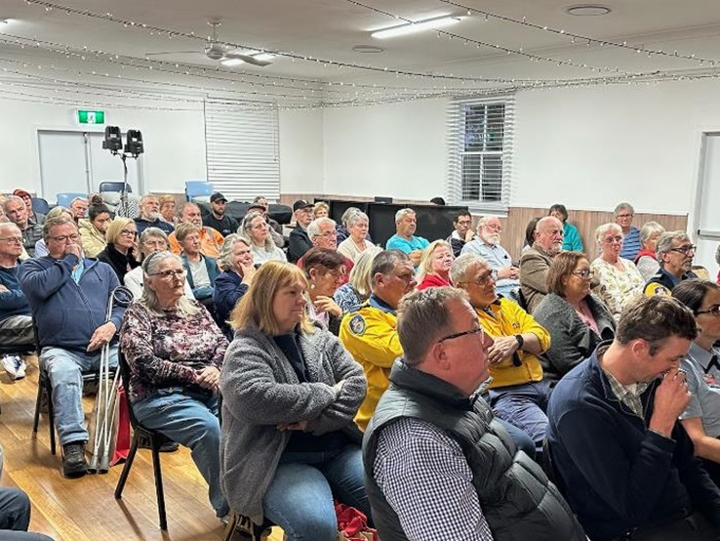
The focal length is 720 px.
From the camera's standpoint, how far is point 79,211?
303 inches

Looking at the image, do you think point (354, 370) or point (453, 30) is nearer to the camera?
point (354, 370)

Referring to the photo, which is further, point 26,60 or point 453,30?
point 26,60

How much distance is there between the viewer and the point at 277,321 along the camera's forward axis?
2483 mm

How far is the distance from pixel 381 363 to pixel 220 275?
200 centimetres

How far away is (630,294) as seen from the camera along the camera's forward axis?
4622 millimetres

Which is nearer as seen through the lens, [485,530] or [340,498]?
[485,530]

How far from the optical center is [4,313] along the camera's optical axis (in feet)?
14.5

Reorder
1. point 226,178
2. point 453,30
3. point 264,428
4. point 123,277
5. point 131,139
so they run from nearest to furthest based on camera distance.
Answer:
point 264,428 → point 123,277 → point 453,30 → point 131,139 → point 226,178

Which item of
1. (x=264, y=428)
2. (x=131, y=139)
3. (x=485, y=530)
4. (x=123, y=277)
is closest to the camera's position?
(x=485, y=530)

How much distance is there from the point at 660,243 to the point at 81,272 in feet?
11.7

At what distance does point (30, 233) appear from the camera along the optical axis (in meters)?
8.45

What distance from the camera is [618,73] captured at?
29.1ft

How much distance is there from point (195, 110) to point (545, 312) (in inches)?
394

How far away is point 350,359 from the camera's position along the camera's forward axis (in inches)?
106

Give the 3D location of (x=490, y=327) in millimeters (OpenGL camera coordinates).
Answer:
(585, -257, -3186)

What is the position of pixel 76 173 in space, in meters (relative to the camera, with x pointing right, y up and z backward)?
(-4.30, 1.45, -11.47)

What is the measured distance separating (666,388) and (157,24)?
795 cm

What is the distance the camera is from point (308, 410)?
2.35 meters

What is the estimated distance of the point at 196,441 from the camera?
2.94m

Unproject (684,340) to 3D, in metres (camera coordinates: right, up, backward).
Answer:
(0.86, -0.18, -1.85)

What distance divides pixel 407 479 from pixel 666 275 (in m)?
3.61

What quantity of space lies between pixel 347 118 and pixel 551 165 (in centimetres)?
460
